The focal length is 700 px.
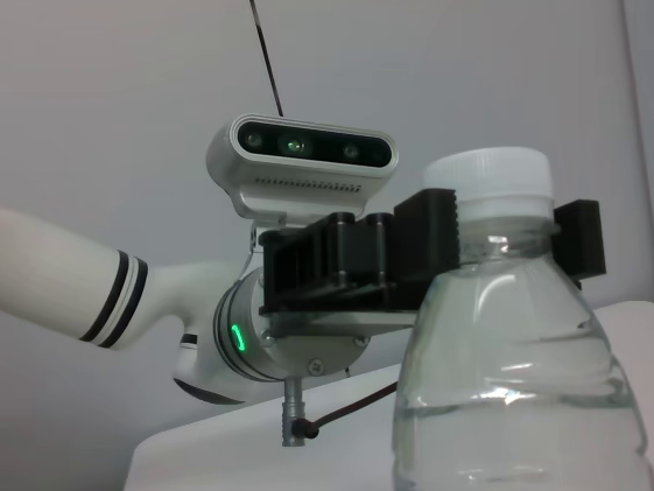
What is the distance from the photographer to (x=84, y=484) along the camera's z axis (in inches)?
31.27

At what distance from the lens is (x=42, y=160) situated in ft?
2.346

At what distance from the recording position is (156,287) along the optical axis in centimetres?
41.9

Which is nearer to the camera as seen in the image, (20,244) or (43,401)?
(20,244)

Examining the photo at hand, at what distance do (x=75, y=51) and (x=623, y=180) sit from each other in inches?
23.59

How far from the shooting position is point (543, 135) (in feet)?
2.562

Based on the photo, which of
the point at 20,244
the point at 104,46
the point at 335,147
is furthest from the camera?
the point at 104,46

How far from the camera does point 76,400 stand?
77.2cm

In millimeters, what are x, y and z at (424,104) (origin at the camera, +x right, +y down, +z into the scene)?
(105, -151, 758)

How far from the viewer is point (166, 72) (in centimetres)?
71.5

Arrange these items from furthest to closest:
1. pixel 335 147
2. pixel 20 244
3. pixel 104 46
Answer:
pixel 104 46 > pixel 20 244 > pixel 335 147

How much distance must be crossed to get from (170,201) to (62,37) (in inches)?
7.28

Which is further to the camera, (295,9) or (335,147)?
(295,9)

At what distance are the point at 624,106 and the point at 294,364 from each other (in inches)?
23.95

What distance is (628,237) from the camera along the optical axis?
2.680 ft

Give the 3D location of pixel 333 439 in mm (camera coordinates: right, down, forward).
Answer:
(7, 186, 677)

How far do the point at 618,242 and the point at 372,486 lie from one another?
1.411 feet

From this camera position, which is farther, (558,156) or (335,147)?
(558,156)

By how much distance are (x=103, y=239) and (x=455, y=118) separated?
1.291 feet

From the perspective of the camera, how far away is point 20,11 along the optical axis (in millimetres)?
685

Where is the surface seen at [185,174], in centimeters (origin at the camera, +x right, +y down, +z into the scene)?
(-14.6, -7.4, 73.8)

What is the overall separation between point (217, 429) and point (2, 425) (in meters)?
0.230

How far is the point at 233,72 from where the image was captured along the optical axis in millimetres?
726
